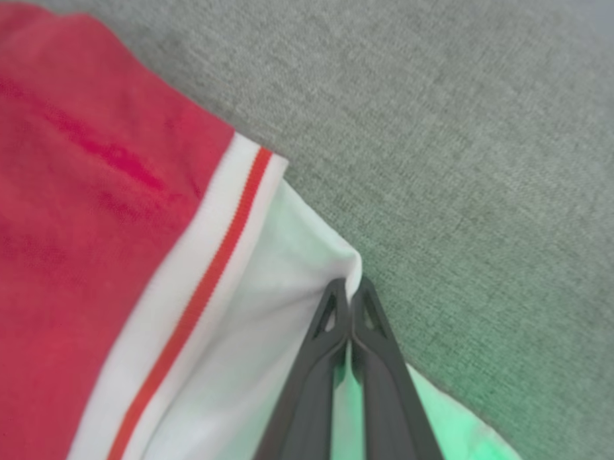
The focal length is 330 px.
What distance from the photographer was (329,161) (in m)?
0.098

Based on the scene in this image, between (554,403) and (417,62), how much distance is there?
109mm

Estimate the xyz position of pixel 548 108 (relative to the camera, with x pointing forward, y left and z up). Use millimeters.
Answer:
(96, -74, 38)

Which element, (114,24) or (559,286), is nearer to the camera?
(559,286)

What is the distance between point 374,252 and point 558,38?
3.67 inches

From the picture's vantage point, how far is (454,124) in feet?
0.317

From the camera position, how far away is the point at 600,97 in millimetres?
97

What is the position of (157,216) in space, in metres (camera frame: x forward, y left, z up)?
(0.095, 0.041, 0.004)

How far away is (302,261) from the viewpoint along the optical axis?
92 millimetres

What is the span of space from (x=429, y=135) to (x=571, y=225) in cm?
5.0

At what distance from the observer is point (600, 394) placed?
82mm

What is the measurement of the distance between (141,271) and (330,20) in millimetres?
93

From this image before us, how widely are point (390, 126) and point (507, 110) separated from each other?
0.120ft

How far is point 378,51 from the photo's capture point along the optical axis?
0.102 meters

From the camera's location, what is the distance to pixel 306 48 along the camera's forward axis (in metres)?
0.104

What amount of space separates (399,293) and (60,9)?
0.449 feet

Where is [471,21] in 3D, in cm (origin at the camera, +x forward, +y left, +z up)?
(10.2, -5.2, 6.6)

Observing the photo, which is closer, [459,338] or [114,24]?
[459,338]

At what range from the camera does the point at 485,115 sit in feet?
0.316

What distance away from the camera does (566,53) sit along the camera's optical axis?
10.0 centimetres
